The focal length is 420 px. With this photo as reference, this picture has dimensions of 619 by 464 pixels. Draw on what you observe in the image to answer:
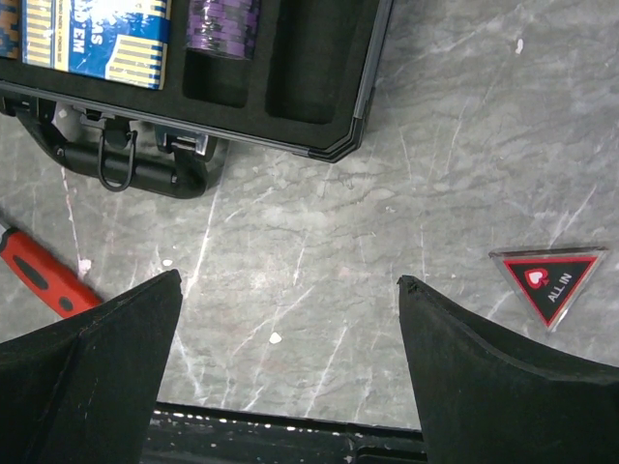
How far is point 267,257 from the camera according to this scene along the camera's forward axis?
32.1cm

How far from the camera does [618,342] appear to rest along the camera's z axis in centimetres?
28.6

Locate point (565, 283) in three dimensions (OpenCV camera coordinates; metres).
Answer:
(0.168, 0.034, 0.276)

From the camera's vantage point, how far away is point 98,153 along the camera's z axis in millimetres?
301

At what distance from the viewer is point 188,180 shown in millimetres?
288

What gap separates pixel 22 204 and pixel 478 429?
39.4 centimetres

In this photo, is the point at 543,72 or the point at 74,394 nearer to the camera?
the point at 74,394

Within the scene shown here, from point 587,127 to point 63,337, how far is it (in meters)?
0.293

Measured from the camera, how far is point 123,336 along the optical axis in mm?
103

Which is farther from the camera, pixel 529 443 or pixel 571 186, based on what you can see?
pixel 571 186

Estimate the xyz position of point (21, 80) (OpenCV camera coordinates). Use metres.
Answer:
(-0.186, -0.098, 0.265)

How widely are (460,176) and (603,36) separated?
111 mm

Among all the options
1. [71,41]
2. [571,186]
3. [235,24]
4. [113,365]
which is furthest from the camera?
[571,186]

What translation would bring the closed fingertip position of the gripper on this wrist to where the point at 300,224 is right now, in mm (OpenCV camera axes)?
(1, -23, 160)

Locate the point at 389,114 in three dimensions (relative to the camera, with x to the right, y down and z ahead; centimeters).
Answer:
(5.3, -7.8, 27.8)

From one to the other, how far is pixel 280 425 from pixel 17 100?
12.48 inches

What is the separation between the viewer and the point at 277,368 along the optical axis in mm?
344

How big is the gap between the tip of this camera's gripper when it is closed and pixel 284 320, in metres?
0.190

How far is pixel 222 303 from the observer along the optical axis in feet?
1.109

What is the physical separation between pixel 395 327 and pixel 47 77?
0.290m

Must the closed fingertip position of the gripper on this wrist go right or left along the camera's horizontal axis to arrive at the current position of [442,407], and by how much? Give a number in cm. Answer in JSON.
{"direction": "right", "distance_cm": 4.0}

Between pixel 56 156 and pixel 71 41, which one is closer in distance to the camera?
pixel 71 41

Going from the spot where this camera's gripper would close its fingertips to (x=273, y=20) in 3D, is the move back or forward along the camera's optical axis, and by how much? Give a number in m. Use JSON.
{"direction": "forward", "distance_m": 0.077}

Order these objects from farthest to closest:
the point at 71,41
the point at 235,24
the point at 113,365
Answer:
1. the point at 71,41
2. the point at 235,24
3. the point at 113,365

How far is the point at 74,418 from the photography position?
0.082 metres

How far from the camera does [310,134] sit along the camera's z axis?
0.239 metres

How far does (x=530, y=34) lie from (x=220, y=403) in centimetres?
35.9
